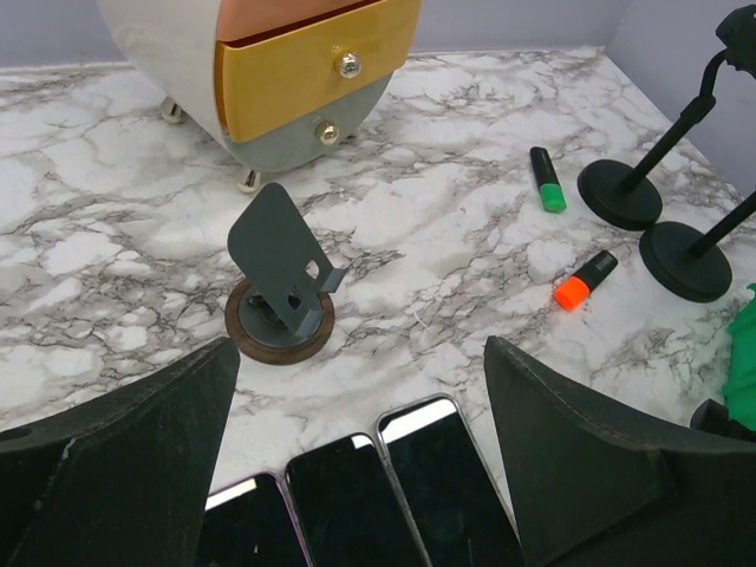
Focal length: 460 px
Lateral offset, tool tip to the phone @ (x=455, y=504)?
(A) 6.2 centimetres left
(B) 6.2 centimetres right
(B) 6.2 centimetres right
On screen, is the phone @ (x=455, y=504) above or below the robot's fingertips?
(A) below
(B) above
(A) below
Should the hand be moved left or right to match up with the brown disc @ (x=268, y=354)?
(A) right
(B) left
(B) left
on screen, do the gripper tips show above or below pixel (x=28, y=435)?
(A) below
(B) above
(B) above
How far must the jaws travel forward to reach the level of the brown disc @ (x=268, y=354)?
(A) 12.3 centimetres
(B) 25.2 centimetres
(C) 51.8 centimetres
(A) 12.3 centimetres
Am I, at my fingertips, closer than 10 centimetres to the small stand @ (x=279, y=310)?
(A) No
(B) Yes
(A) No
